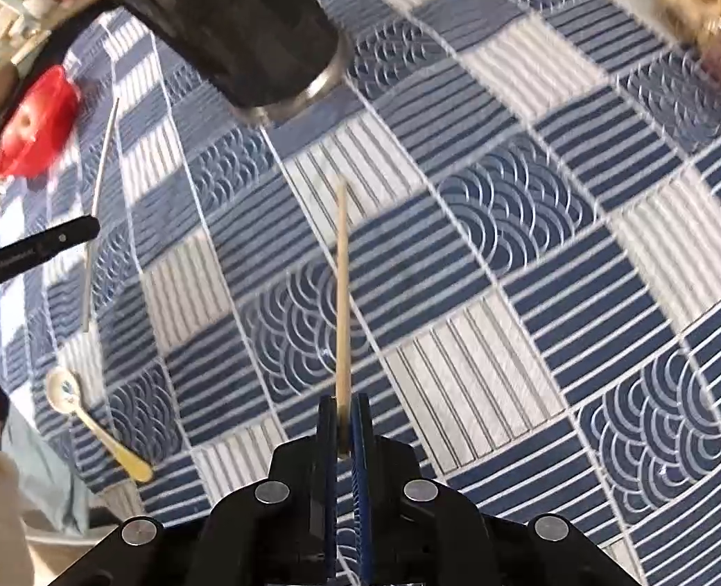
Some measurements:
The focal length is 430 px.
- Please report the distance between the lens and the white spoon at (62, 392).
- ~12.7 inches
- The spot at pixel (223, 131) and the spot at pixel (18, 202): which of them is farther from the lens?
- the spot at pixel (18, 202)
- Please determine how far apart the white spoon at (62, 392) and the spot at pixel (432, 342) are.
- ~13.4 inches
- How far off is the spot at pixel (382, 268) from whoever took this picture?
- ~9.6 inches
